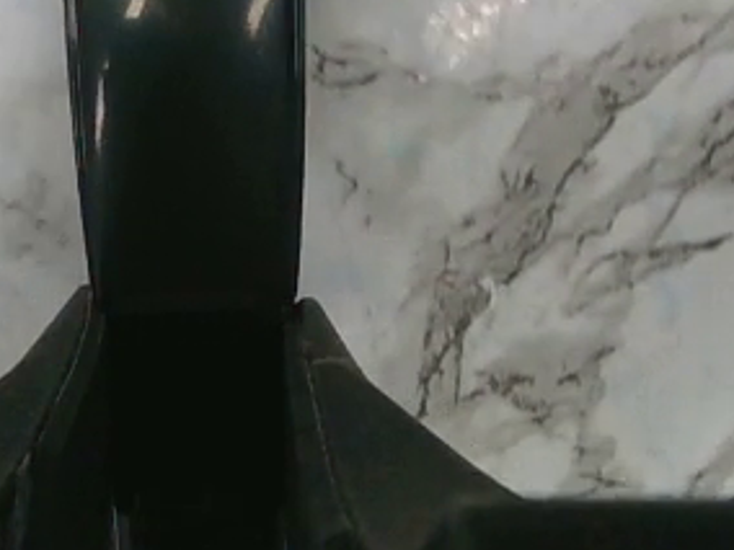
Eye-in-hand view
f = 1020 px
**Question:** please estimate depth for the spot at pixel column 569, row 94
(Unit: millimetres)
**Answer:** About 186 mm.

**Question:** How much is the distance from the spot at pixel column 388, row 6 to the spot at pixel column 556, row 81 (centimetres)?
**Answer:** About 3.4 cm.

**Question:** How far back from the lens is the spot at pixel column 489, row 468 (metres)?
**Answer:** About 0.209 m.

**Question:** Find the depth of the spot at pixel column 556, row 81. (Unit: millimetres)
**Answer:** About 185 mm.

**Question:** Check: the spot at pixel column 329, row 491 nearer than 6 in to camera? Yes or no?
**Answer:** Yes.

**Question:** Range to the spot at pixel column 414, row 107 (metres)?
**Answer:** About 0.181 m.

